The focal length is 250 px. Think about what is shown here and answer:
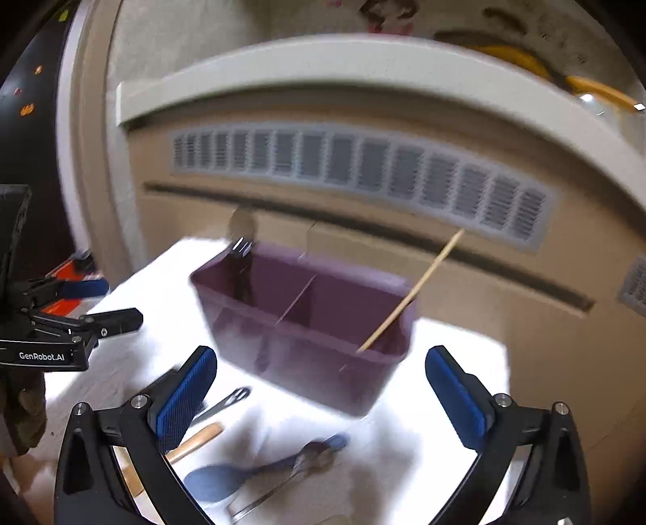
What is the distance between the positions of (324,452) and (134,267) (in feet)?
2.12

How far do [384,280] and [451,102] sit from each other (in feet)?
0.64

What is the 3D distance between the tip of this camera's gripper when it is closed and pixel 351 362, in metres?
0.04

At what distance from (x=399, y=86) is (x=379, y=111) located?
1.51 inches

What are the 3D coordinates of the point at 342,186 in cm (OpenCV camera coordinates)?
(2.5, -10.1, 27.5)

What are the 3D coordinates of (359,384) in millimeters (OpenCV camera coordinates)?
(28, 81, 168)

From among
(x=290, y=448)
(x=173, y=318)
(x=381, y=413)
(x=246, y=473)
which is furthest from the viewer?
(x=173, y=318)

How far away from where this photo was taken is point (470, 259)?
0.833ft

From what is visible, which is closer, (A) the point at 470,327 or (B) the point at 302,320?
(B) the point at 302,320

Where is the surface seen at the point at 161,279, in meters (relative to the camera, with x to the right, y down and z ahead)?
(-0.248, 0.008, 0.329)

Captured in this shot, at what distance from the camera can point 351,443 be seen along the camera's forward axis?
173 mm

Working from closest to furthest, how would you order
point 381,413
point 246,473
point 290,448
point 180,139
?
point 246,473 < point 290,448 < point 381,413 < point 180,139

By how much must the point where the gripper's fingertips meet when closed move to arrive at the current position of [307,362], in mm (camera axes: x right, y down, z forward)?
(-11, 28, 44)

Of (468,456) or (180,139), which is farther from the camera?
(180,139)

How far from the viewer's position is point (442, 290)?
0.29 meters

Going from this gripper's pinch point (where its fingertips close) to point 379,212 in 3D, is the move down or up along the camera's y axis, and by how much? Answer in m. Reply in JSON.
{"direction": "up", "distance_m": 0.107}

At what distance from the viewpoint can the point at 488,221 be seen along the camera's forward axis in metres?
0.22

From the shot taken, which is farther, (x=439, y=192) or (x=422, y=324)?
(x=422, y=324)

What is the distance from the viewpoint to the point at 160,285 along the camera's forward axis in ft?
1.04

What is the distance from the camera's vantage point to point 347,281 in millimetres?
214

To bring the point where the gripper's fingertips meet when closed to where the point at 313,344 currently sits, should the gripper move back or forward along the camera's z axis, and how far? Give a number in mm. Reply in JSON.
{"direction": "forward", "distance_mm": 30}

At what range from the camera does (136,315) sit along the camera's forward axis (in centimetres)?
15.6

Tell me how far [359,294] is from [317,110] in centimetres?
20.8

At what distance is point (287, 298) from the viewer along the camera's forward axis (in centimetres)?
24.8

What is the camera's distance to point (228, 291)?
24.0 centimetres

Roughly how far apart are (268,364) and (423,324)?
0.20 m

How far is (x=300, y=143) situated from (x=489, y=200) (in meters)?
0.22
